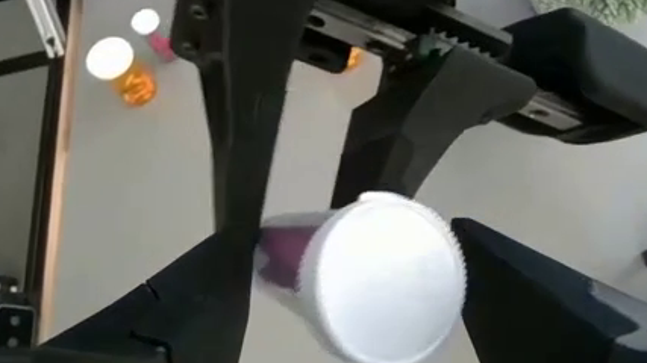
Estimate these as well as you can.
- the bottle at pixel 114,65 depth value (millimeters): 472
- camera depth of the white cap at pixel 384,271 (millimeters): 76
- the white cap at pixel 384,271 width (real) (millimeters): 27
